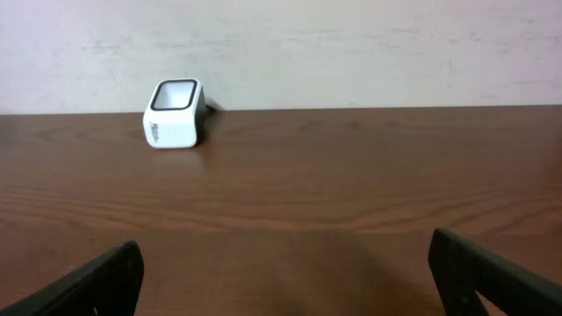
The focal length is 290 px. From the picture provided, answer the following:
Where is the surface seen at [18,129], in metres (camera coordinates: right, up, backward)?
(-0.548, 0.058, -0.594)

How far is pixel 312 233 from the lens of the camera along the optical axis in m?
0.317

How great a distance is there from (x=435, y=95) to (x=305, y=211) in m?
0.419

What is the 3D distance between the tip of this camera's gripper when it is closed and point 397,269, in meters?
0.225

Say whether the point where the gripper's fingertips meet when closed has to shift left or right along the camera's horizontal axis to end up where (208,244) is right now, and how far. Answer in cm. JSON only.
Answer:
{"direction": "left", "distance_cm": 7.6}

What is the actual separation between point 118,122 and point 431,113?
0.642 meters

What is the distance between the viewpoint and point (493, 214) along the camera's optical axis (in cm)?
32.7

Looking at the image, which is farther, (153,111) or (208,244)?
(153,111)

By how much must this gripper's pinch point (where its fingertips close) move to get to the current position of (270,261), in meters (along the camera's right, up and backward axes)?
(-0.008, -0.071, -0.195)

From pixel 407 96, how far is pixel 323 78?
0.177 metres

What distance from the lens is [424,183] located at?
0.381 m

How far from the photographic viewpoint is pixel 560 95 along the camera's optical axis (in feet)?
1.854

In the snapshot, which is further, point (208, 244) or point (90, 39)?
point (90, 39)

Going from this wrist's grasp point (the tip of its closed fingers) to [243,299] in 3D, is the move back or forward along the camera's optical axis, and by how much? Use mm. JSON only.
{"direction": "forward", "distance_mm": 161}

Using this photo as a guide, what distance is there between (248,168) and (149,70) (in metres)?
0.336

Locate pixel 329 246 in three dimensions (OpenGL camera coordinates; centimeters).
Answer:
(5.4, -9.5, -30.2)

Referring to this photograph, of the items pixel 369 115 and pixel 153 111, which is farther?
pixel 369 115

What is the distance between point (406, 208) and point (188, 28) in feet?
1.613

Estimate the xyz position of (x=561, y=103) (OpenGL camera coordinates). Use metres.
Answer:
(0.573, 0.109, -0.572)

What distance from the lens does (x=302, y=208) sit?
0.353 metres

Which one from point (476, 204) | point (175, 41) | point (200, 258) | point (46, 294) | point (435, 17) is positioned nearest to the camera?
point (46, 294)

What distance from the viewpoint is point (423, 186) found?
37.6cm

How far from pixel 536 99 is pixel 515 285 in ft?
2.332

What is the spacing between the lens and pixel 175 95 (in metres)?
0.507

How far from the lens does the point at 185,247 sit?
309mm

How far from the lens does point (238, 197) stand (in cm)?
37.6

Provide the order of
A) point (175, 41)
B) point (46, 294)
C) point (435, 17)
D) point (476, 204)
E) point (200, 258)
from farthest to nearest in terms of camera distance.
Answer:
point (175, 41), point (435, 17), point (476, 204), point (200, 258), point (46, 294)
